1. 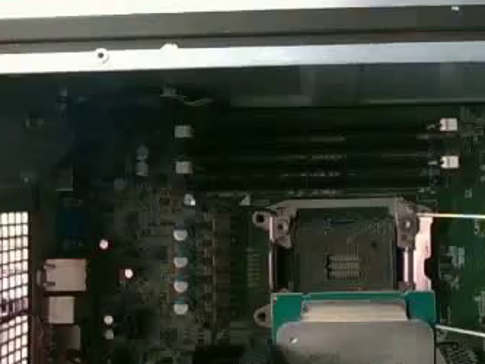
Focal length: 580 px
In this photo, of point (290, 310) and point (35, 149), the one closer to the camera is point (290, 310).
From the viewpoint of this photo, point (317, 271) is 13 inches away.
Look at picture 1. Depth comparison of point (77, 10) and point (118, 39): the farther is point (77, 10).
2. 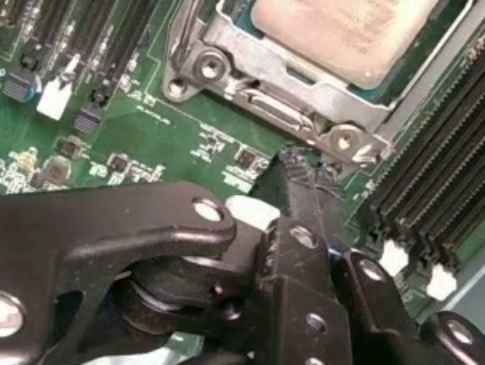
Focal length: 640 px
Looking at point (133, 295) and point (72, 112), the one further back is point (72, 112).
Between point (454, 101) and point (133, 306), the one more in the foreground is point (133, 306).
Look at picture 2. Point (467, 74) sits 7 inches from the camera.
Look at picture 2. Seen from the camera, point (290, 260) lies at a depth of 5 inches.
